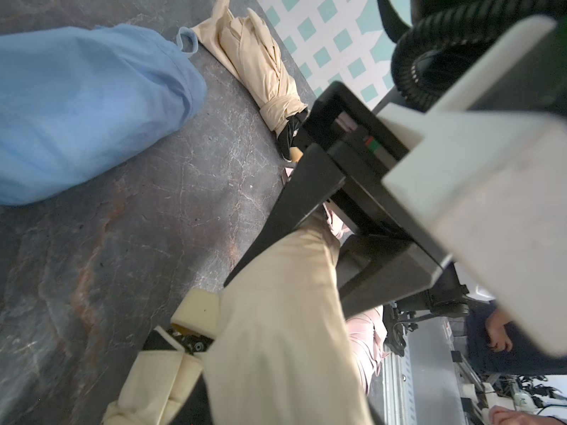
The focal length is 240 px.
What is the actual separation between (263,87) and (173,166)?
0.532 feet

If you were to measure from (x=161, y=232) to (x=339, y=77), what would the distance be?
51.1 cm

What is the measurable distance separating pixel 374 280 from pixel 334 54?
1.709 feet

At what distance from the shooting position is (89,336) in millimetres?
127

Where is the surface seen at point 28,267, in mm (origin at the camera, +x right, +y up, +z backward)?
(-130, -26, -117)

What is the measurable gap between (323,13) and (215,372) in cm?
57.5

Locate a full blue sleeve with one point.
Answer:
(43, 111)

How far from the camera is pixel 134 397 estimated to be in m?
0.101

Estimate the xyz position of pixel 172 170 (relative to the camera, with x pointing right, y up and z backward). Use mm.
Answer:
(-94, 33, -196)

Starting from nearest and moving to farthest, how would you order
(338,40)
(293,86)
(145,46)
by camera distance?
(145,46), (293,86), (338,40)

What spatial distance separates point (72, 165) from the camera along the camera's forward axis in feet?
0.375

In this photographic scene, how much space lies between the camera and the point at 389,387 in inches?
15.00

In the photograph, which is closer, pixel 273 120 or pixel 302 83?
pixel 273 120

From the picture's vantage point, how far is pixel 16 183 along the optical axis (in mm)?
99

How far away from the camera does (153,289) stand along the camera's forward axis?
159 mm

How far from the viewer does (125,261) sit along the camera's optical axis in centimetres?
15.1

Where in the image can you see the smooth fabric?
(281,332)

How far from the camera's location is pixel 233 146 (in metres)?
0.263

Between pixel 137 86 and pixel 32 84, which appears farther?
pixel 137 86
